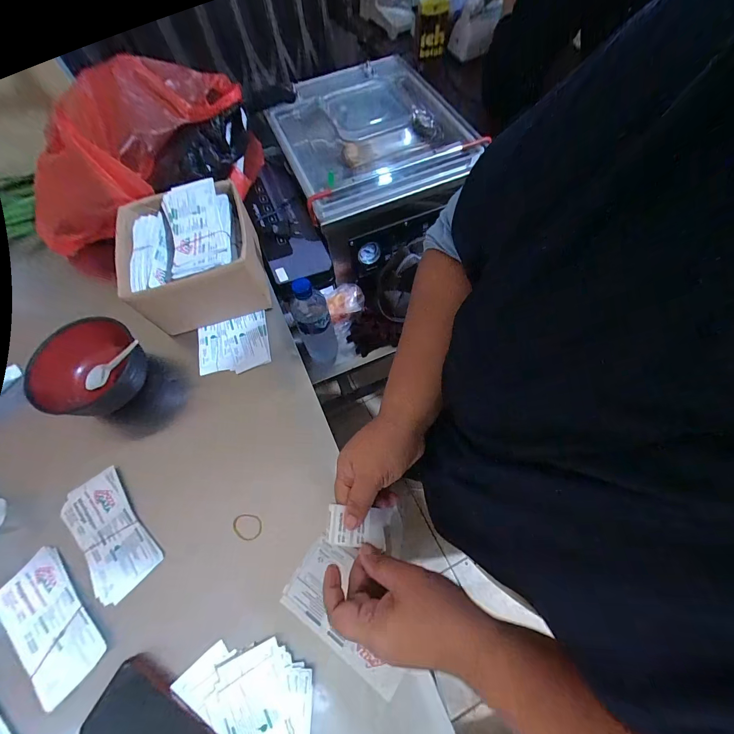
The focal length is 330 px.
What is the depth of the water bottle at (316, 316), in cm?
63.7
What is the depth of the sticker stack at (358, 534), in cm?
32.1
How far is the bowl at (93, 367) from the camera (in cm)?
47.5
